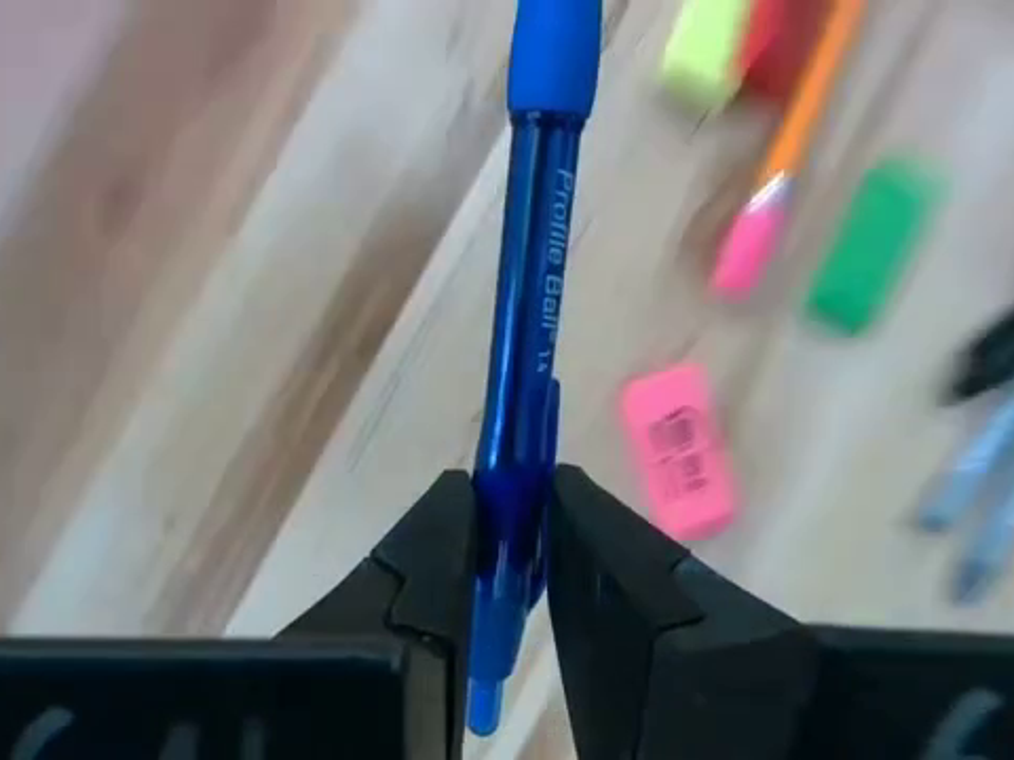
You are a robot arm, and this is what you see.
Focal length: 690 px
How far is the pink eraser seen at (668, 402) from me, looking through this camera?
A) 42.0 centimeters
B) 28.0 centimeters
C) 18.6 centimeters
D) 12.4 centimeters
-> C) 18.6 centimeters
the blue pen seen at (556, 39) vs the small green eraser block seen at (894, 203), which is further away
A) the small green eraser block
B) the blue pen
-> A) the small green eraser block
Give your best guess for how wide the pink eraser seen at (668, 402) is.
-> 2.4 centimeters.
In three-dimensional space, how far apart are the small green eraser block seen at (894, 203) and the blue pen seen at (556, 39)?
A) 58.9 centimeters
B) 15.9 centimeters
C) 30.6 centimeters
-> B) 15.9 centimeters
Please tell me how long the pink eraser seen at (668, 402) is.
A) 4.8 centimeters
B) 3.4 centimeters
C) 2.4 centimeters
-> A) 4.8 centimeters
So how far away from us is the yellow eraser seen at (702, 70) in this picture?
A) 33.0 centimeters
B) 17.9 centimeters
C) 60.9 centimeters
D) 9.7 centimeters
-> B) 17.9 centimeters
